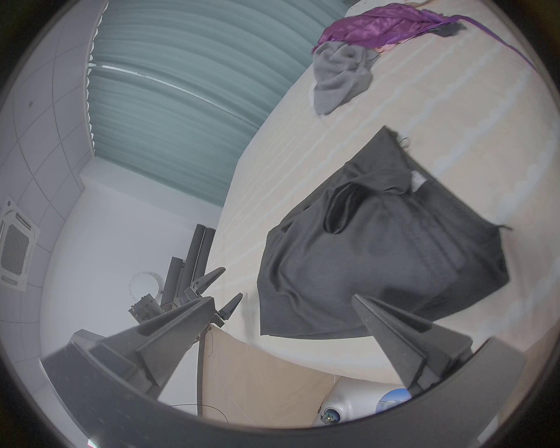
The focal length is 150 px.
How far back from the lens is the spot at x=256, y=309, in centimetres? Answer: 29.5cm
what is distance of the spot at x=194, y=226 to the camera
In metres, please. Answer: 2.308m
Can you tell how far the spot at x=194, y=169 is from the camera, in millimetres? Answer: 1927mm
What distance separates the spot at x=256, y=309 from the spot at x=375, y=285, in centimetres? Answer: 25.5cm
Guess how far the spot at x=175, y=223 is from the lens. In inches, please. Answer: 86.3in
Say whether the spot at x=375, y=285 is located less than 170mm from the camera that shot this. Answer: yes
